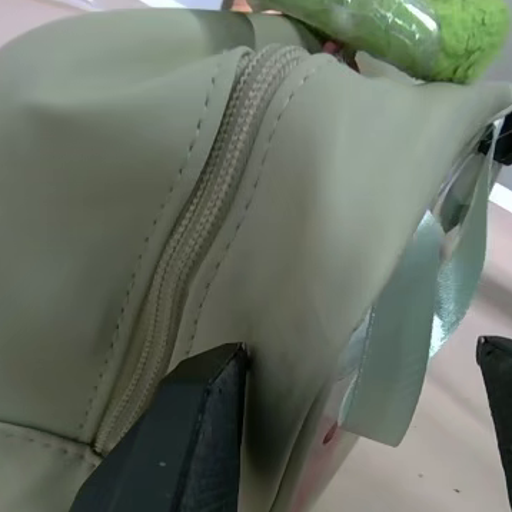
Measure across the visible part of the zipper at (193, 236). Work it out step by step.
Actual span ≈ 8.3 cm
Opposite edges: (98, 452), (279, 45)
Span in pixels = sqrt((279 - 98)^2 + (452 - 45)^2) = 445 px
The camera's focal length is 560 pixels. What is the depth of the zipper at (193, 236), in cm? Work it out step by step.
Distance from the camera = focal length * actual span / span in pixels = 560 * 8.3 / 445 = 10.4 cm
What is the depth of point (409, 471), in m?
0.252
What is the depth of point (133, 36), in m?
0.102
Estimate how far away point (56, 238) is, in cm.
9.6
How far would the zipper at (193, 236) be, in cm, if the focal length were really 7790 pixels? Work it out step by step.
Distance from the camera = focal length * actual span / span in pixels = 7790 * 8.3 / 445 = 145.3 cm
